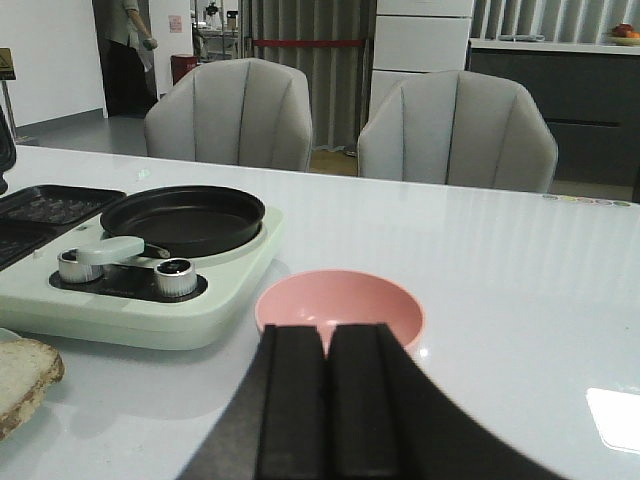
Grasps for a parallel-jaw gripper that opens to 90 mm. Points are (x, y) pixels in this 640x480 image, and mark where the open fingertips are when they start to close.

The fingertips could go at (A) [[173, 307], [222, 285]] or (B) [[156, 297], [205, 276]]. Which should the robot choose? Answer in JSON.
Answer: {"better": "B", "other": "misses"}

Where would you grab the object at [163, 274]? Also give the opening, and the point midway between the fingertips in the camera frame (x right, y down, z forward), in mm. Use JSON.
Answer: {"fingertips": [[141, 287], [209, 279]], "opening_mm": 53, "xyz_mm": [-121, 44, 402]}

